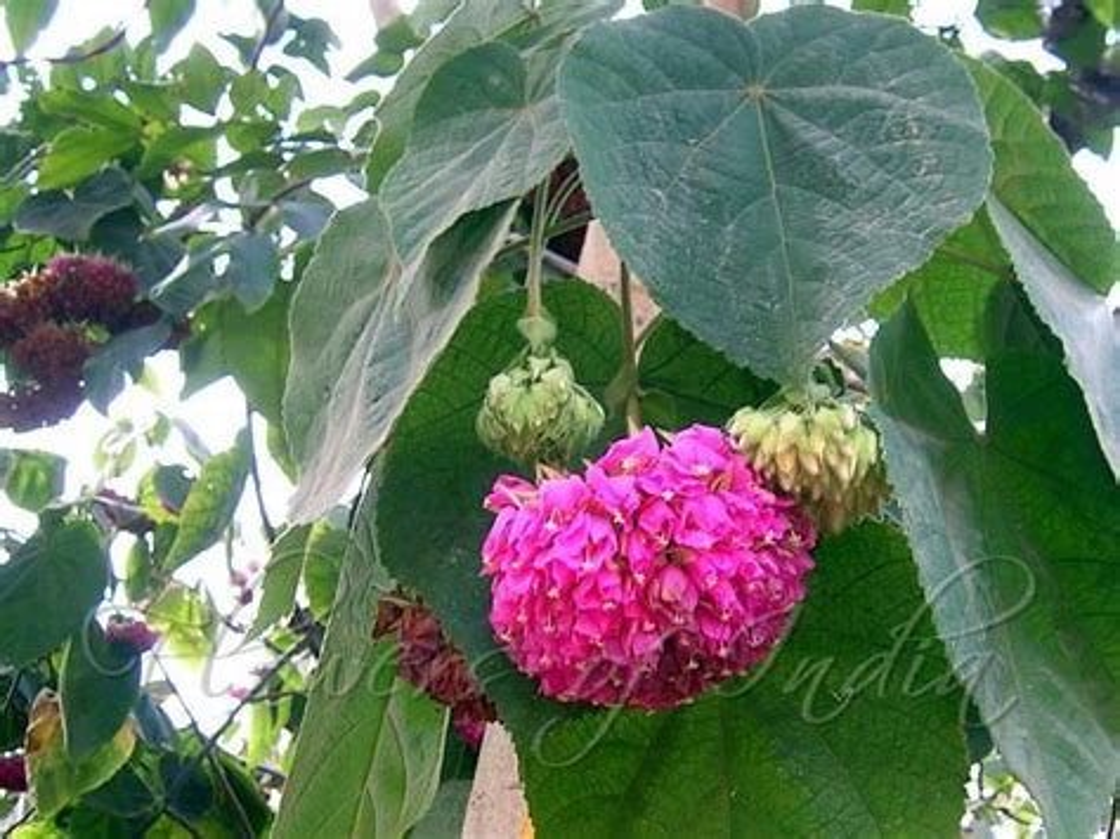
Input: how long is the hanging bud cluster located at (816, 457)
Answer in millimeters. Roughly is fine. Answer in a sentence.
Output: At full length, the hanging bud cluster located at (816, 457) measures close to 53 millimeters.
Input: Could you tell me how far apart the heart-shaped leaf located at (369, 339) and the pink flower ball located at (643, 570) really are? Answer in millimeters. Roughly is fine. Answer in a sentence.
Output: The straight-line distance between the heart-shaped leaf located at (369, 339) and the pink flower ball located at (643, 570) is 149 millimeters.
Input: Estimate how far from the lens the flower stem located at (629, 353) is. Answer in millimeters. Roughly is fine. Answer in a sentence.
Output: The distance between the camera and the flower stem located at (629, 353) comes out to 889 millimeters.
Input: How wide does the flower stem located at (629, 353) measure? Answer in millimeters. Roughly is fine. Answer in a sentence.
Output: Measured across, the flower stem located at (629, 353) comes to 5 millimeters.
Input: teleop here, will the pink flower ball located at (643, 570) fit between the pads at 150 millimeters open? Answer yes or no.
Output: Yes.
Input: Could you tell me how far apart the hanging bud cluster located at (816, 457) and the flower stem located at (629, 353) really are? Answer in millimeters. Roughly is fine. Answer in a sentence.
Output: The estimated distance from the flower stem located at (629, 353) to the hanging bud cluster located at (816, 457) is 104 millimeters.
